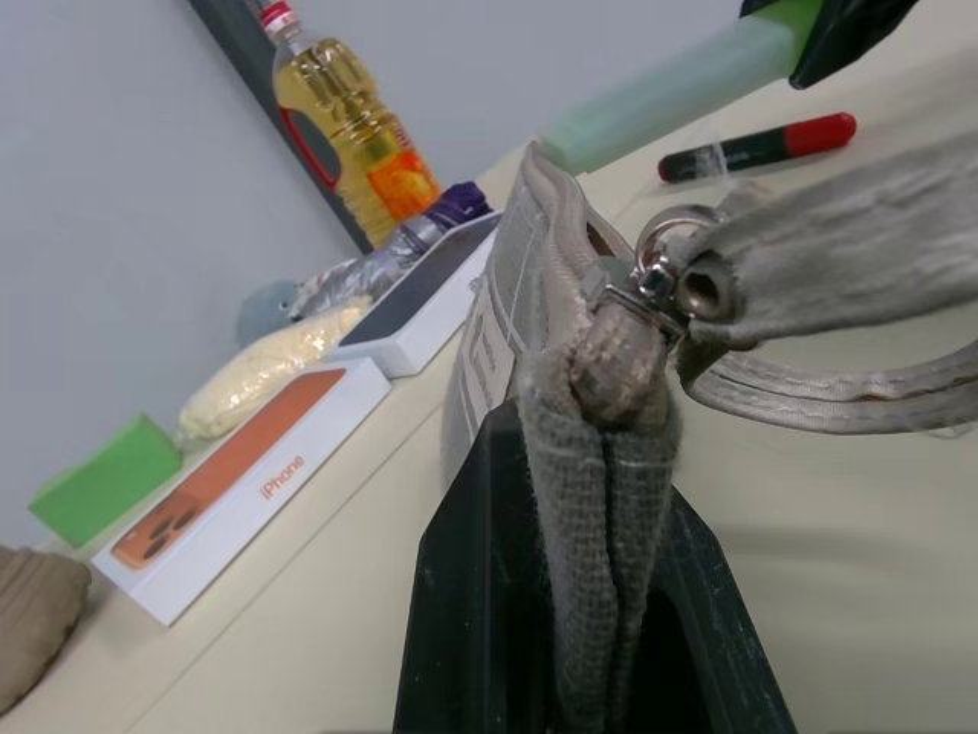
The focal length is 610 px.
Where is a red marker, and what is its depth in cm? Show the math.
Position in the image: (755, 147)
Edges: (659, 172), (856, 126)
Apparent size = √((856 - 659)² + (172 - 126)²) = 202 px
Real size ≈ 11.8 cm
Distance from the camera = focal length × real size / apparent size = 610 × 11.8 / 202 = 35.6 cm
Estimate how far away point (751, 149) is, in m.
0.339
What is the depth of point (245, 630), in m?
0.243
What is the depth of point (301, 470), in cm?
32.5
